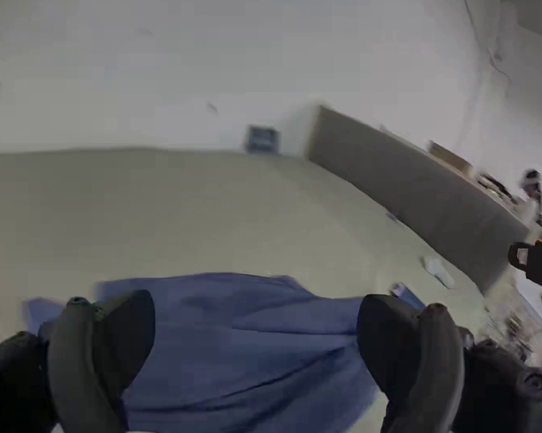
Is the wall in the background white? Yes, the wall in the background is white.
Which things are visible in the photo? The photo shows a piece of blue fabric, dark gripper fingers, a pale flat surface, a grey panel, a white wall and assorted small items at the right.
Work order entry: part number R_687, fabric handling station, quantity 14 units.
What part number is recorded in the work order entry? R_687
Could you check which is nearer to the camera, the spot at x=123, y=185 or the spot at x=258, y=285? spot at x=258, y=285
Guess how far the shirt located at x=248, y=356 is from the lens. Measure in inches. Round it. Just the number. 12
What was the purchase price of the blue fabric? The photo does not show the price of the blue fabric, so it cannot be determined.
